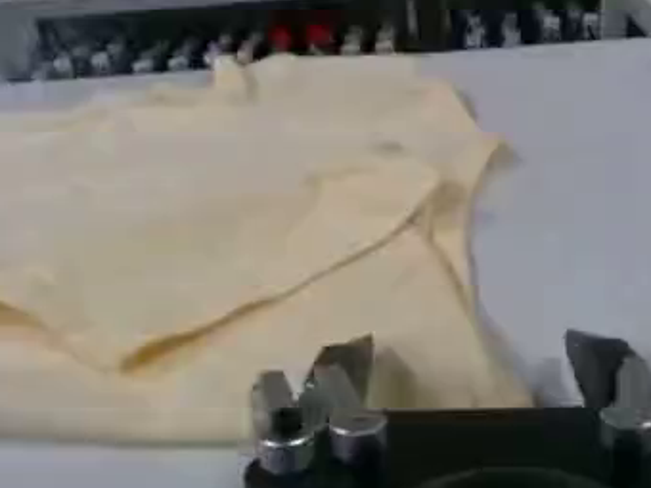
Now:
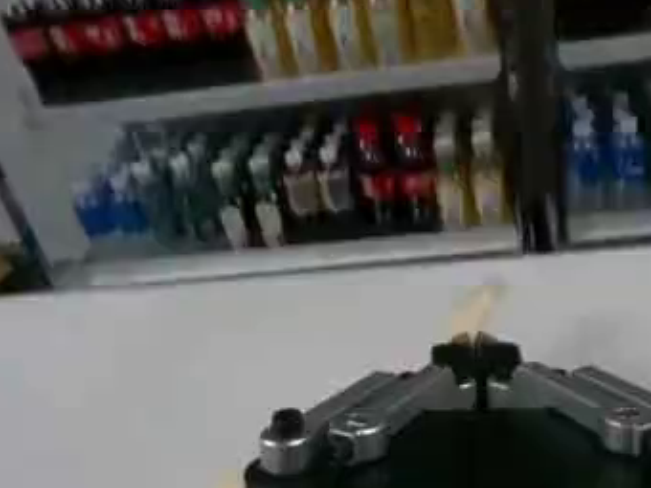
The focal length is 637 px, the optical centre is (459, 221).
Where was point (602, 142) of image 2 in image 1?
hidden
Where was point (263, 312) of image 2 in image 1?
[187, 87]
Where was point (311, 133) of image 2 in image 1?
[228, 39]
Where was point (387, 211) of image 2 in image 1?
hidden
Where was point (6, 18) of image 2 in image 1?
out of view
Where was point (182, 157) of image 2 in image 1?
[103, 56]
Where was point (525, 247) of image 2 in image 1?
hidden
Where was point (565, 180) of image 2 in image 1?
hidden
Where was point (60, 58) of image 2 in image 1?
out of view
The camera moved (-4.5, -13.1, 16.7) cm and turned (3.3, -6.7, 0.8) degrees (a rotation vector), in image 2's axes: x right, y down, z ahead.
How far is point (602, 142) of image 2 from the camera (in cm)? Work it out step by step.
In image 1: hidden, so can't triangulate
Depth ≈ 117.1 cm
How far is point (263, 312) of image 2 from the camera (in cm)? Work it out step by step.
In image 1: (187, 87)
Lens distortion: small
Corrected for the turn = (187, 87) rotated by (-3.3, 6.7, -0.8) degrees = (272, 133)
Shift in y = 133 - 312 = -179 px
Pixels from centre = 133 - 221 = -88 px
Depth = (focal length · move down - pixels from centre · move ahead) / shift = (637 · (-13.1) - (-88) · 16.7) / (-179) = (-8344.7 - (-1469.6)) / (-179) = -6875.1 / (-179) = 38.4 cm
